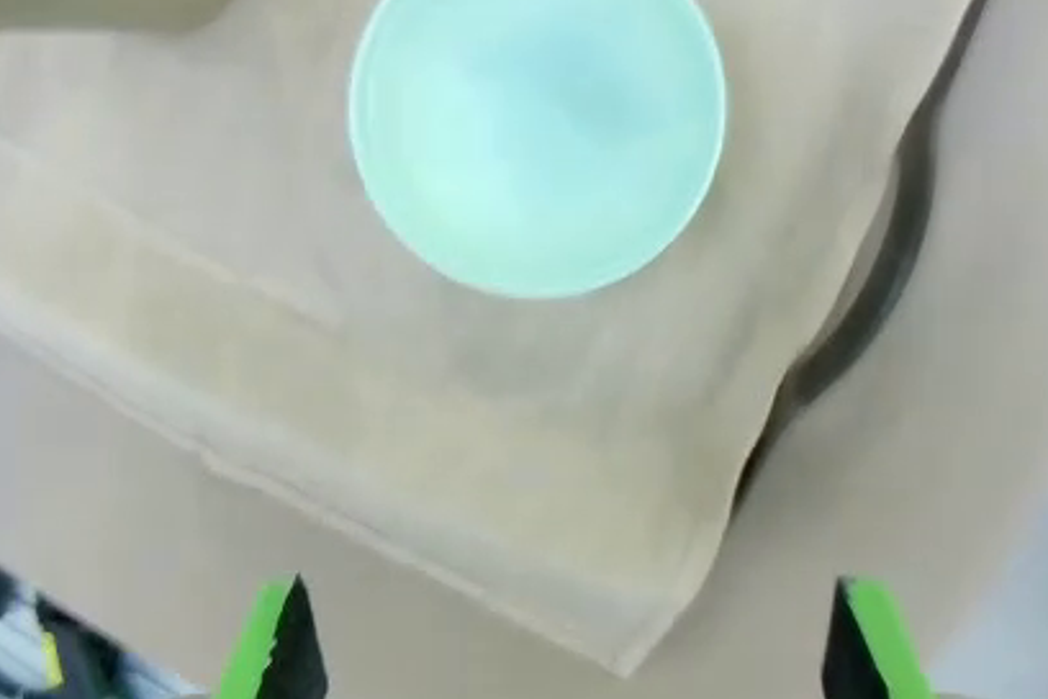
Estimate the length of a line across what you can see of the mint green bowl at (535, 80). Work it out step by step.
Physical span ≈ 11.5 cm
Opposite edges: (350, 109), (725, 109)
Apparent span = 725 − 350 = 375 px
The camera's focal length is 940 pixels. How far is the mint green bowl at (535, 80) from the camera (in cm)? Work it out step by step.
Distance = focal length × physical span ÷ apparent span = 940 × 11.5 ÷ 375 = 28.8 cm
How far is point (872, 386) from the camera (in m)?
0.337
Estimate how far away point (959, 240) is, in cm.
32.1
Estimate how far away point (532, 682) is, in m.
0.384
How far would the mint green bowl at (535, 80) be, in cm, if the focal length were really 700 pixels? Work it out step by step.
Distance = focal length × physical span ÷ apparent span = 700 × 11.5 ÷ 375 = 21.5 cm
